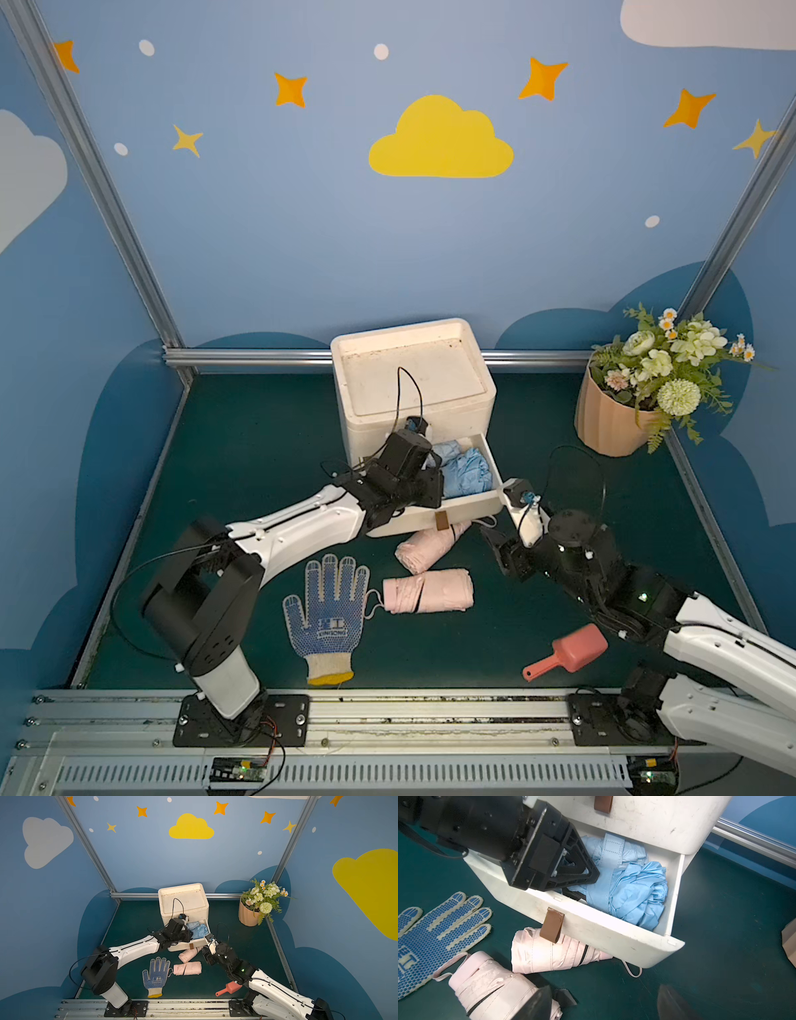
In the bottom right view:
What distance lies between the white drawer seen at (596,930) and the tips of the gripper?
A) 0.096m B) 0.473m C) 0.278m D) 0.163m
A
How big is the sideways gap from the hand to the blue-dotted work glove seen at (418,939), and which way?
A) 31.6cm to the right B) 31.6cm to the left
B
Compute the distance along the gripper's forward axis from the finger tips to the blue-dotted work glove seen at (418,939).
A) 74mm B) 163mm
B
